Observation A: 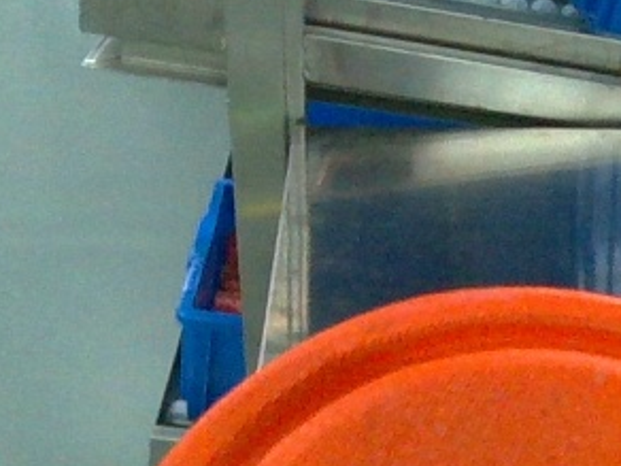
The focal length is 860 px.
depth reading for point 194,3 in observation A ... 74.3 cm
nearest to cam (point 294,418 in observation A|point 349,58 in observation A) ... point 294,418 in observation A
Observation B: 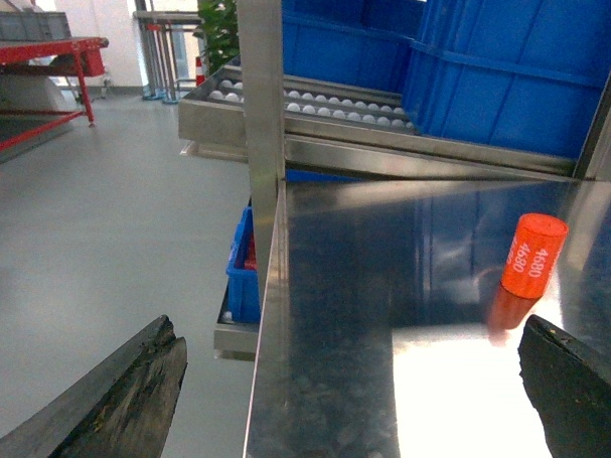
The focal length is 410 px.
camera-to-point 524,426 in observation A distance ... 8.2 cm
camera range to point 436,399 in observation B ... 32.7 cm
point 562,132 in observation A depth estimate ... 72.9 cm
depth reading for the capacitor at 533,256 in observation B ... 41.6 cm
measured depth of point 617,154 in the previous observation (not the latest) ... 69.3 cm
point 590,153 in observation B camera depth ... 73.7 cm
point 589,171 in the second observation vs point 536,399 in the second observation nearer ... point 536,399 in the second observation
